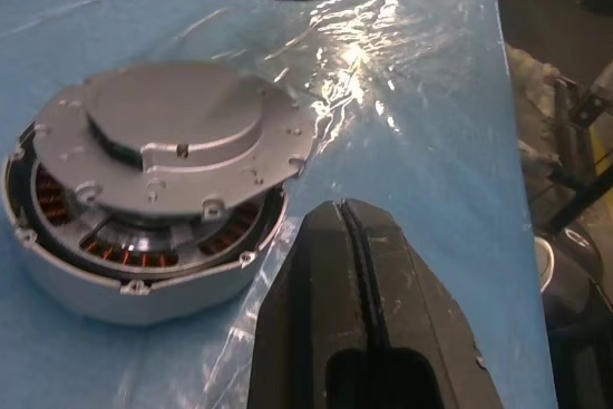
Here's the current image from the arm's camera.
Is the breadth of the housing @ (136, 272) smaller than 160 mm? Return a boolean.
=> True
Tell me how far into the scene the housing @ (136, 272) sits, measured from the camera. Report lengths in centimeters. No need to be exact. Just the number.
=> 12
